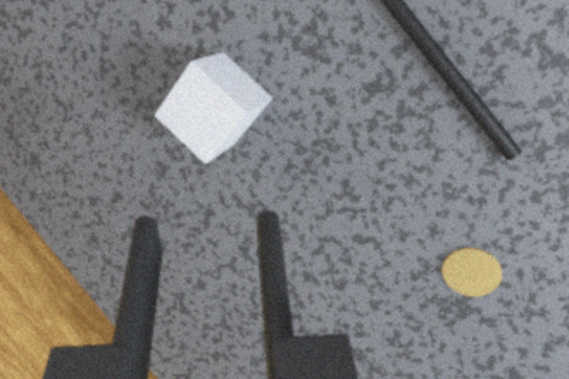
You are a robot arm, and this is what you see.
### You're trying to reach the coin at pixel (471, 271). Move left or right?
right

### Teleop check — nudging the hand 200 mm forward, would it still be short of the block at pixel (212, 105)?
no

